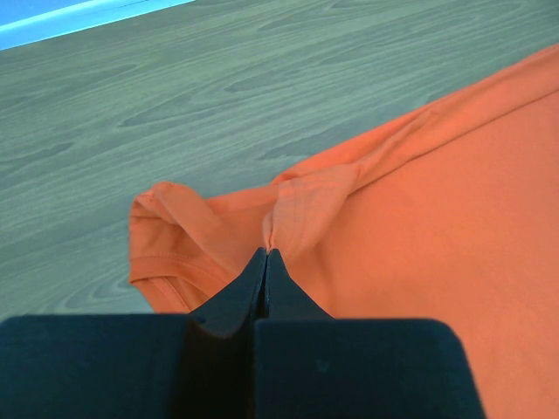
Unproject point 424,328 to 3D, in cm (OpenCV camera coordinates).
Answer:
(1.4, 1.1, 3.3)

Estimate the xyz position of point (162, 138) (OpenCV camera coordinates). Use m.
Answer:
(-0.128, -0.081, 0.362)

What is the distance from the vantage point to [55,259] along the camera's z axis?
32.1cm

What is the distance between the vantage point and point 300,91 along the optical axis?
0.383m

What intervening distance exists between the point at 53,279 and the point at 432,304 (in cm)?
35.4

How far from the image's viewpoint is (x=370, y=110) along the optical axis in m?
0.377

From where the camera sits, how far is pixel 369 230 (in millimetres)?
331

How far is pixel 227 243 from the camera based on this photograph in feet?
1.004

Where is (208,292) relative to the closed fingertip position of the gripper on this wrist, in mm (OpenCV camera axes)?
(-60, 54, 157)

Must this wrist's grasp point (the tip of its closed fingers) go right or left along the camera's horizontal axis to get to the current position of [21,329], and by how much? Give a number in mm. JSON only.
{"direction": "left", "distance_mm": 20}

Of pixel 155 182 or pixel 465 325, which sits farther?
pixel 155 182

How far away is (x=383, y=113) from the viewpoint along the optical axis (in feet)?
1.234

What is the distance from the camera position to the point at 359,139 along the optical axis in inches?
14.17

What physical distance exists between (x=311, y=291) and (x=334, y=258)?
0.038 metres

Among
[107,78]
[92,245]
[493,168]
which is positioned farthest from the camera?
[107,78]

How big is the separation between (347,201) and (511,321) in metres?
0.187

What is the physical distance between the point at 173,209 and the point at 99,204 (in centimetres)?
10.3

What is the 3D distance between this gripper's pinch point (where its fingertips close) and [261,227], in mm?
175

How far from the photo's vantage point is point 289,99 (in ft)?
1.246

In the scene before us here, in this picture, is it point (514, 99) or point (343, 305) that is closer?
point (343, 305)

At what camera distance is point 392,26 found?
41.4 centimetres

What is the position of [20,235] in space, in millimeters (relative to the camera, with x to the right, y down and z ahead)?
(-254, 20, 328)

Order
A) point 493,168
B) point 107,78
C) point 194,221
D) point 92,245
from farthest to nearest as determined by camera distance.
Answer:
point 107,78 > point 493,168 > point 92,245 > point 194,221

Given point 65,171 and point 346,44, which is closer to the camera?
point 65,171

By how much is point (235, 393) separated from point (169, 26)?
45.1cm

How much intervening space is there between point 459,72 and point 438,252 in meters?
0.221

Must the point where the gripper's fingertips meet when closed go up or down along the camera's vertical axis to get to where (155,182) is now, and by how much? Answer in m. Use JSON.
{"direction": "up", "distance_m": 0.048}
